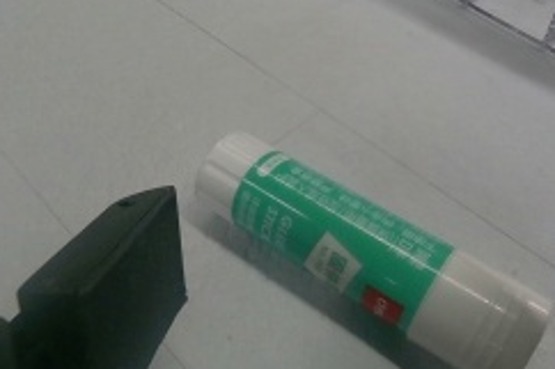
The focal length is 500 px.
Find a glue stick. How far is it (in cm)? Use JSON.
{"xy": [370, 257], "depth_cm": 12.2}
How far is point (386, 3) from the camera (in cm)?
23.3
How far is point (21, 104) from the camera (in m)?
0.191
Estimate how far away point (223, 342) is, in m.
0.132
